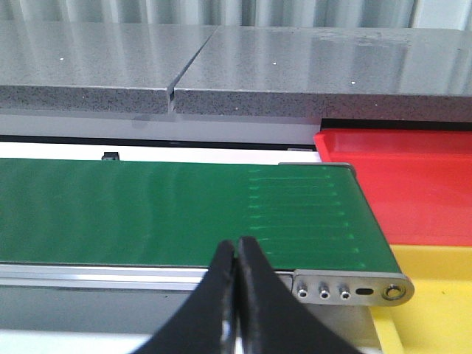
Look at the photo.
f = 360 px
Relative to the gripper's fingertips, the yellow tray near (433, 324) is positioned 154 mm right, 147 mm down and 133 mm forward.
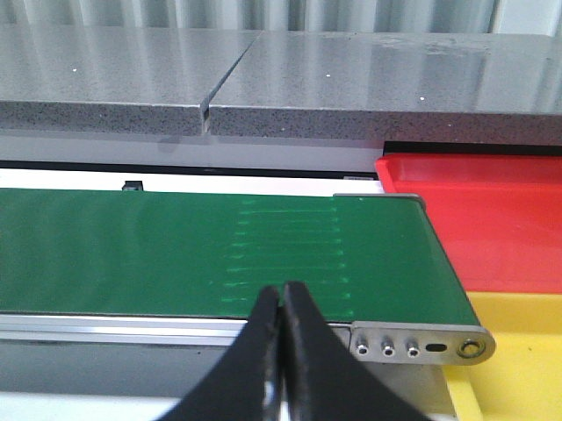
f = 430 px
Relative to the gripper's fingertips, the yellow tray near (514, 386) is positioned 153 mm right, 147 mm down and 132 mm forward.
